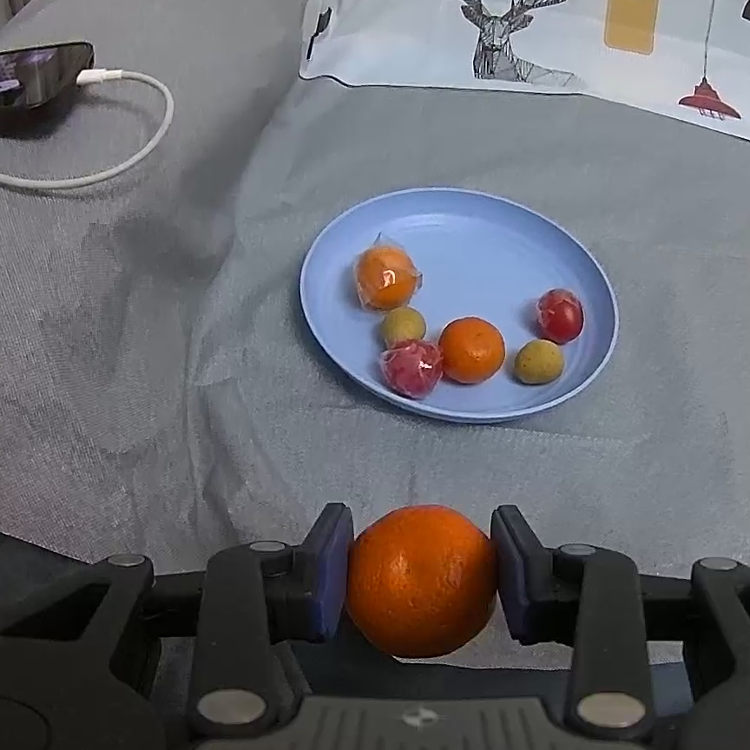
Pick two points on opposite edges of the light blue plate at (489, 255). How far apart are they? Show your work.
Real size ≈ 19.9 cm
Opposite edges: (306, 257), (611, 354)
Size in pixels = √((611 - 306)² + (354 - 257)²) = 320 px
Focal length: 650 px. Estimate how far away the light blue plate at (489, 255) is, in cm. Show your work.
Depth = focal length × real size / size in pixels = 650 × 19.9 / 320 = 40.4 cm
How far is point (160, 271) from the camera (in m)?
0.31
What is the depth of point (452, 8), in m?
0.65
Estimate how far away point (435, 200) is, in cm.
45.4
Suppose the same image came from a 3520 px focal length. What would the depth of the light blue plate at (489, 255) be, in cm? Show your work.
Depth = focal length × real size / size in pixels = 3520 × 19.9 / 320 = 218.9 cm
